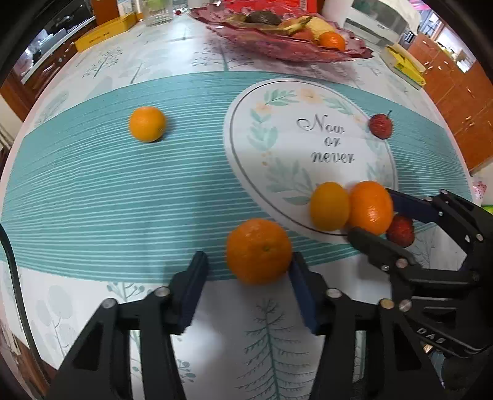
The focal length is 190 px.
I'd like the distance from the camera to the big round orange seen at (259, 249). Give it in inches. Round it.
The depth is 4 in.
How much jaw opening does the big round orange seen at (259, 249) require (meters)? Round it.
That'd be about 0.04 m.
